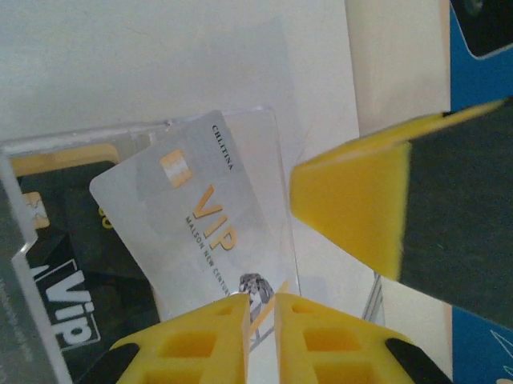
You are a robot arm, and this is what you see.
(1) The silver card near <199, 224> is the target. How far do I shift sideways and vertically to align, in cm? Return JSON. Count right and down as positive.
Solution: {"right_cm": -2.1, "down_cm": -1.5}
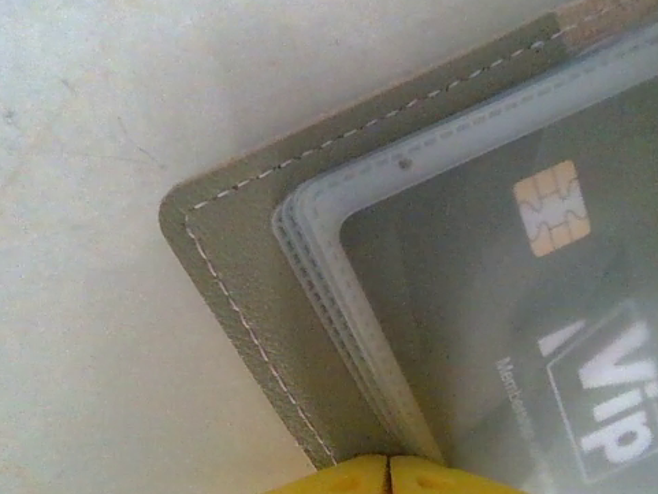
(2) The dark credit card near <599, 305> is the target. How far do I shift sideways and vertically to align, in cm? Return JSON. Count right and down as positive.
Solution: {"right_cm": 3.1, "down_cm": -3.4}
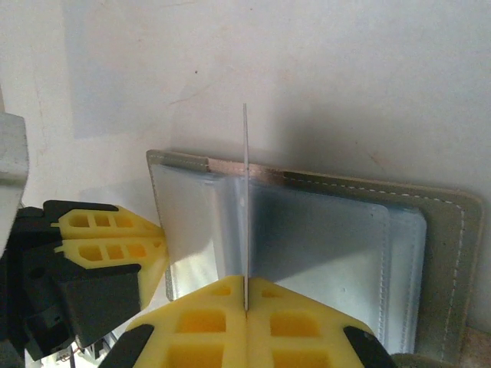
(3) The open card holder near <453, 254> is the target. How far do I shift sideways and vertically to align, in cm? Return JSON. Positive means right and down.
Solution: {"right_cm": 5.8, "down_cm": -1.6}
